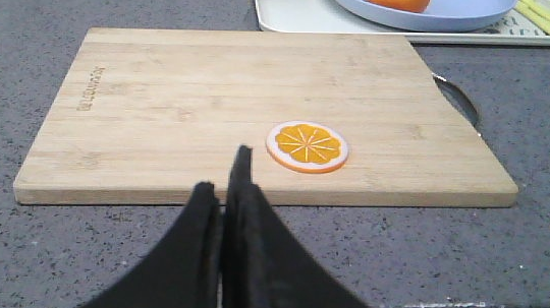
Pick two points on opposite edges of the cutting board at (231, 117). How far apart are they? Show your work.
Actual size ~ 32.4 cm
Opposite edges: (47, 116), (465, 119)
Size in the image = sqrt((465 - 47)**2 + (119 - 116)**2) = 418 px
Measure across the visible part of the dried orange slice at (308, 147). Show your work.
Actual size ~ 5.7 cm
Opposite edges: (266, 137), (346, 157)
Size in the image = sqrt((346 - 266)**2 + (157 - 137)**2) = 82 px
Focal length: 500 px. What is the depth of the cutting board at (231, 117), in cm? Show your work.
Depth = focal length * actual size / size in the image = 500 * 32.4 / 418 = 38.8 cm
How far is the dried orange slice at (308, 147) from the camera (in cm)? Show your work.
Depth = focal length * actual size / size in the image = 500 * 5.7 / 82 = 34.8 cm
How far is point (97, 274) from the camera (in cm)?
28.0
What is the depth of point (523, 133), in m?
0.41
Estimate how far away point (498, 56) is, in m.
0.53
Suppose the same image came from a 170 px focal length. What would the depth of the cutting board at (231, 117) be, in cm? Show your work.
Depth = focal length * actual size / size in the image = 170 * 32.4 / 418 = 13.2 cm
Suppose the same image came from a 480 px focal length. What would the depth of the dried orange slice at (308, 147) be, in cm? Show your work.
Depth = focal length * actual size / size in the image = 480 * 5.7 / 82 = 33.4 cm
